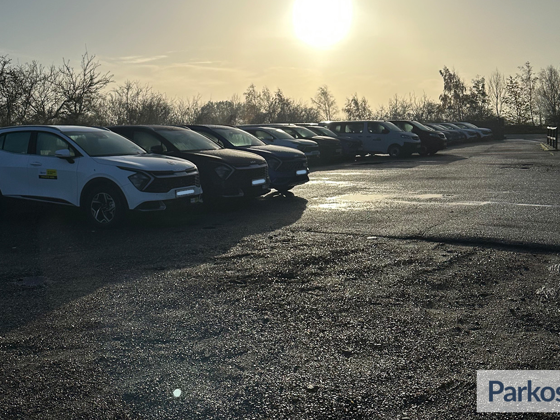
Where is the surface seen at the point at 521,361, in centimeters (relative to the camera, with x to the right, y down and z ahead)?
(167, 105, 436)

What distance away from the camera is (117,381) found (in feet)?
13.3

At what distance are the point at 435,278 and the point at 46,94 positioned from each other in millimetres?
30171

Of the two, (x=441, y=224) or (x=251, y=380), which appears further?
(x=441, y=224)

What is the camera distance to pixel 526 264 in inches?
286

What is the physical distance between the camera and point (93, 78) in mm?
33017

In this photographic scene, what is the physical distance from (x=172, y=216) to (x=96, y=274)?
4.76 metres

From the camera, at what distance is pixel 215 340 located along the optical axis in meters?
4.83

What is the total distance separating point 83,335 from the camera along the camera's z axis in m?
4.98

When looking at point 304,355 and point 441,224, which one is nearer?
point 304,355

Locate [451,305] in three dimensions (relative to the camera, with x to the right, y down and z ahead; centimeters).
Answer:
(156, 87, 570)

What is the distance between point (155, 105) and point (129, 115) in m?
2.00

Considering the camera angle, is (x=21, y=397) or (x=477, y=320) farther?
(x=477, y=320)

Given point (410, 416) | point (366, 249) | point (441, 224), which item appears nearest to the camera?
point (410, 416)

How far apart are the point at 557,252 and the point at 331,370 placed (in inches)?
192

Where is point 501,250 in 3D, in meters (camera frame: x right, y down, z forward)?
(2.83, 0.52, 8.01)

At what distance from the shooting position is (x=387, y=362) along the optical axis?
4354mm

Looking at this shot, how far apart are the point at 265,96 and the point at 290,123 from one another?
160ft

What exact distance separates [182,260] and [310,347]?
3.41 metres

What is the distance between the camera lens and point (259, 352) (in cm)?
456

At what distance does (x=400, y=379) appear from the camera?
4.06 metres

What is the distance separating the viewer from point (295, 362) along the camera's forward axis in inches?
172

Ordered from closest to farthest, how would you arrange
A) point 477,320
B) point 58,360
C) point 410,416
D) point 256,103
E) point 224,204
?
point 410,416 → point 58,360 → point 477,320 → point 224,204 → point 256,103
